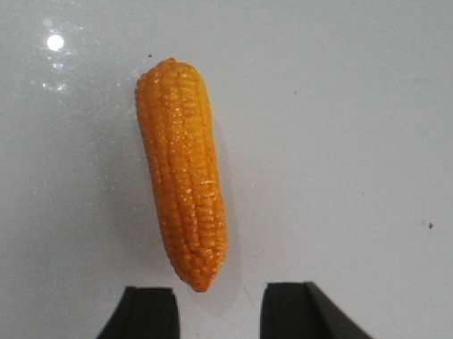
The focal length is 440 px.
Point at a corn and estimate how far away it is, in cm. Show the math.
Position in the image: (173, 105)
Endpoints: (163, 61), (208, 285)
Size in pixels = sqrt((208 - 163)^2 + (285 - 61)^2) = 228 px
Actual size: about 13.3 cm
Depth = focal length * actual size / size in pixels = 440 * 13.3 / 228 = 25.7 cm
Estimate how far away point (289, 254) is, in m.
0.281
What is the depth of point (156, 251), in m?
0.276
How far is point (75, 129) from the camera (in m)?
0.286
